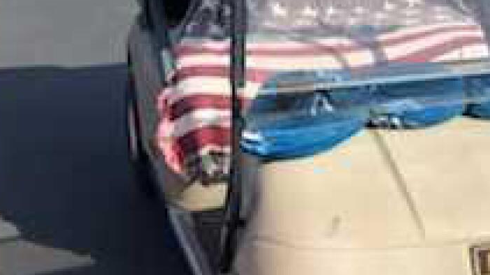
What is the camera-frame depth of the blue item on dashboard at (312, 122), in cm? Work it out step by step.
Opposite edges: (244, 127), (367, 124)
Actual size across the view ≈ 27.7 cm
Size in the image = √((367 - 244)² + (127 - 124)²) = 123 px
Focal length ≈ 1110 px
Distance = focal length · actual size / size in the image = 1110 · 27.7 / 123 = 250.0 cm
